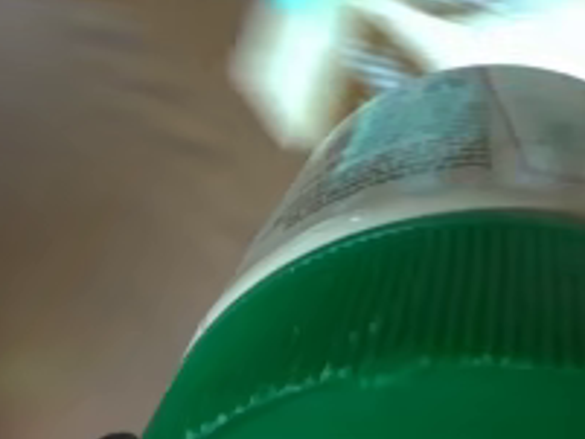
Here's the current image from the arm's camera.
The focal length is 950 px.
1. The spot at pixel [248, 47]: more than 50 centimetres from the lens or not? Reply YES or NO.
NO
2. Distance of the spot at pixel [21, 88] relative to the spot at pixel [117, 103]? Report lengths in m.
0.062 metres
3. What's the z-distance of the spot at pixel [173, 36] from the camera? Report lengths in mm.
378 millimetres
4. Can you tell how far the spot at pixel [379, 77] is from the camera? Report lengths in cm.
28.2 centimetres
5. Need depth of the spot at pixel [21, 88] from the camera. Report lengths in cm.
44.1 centimetres
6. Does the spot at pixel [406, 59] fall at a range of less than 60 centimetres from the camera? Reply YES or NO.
YES
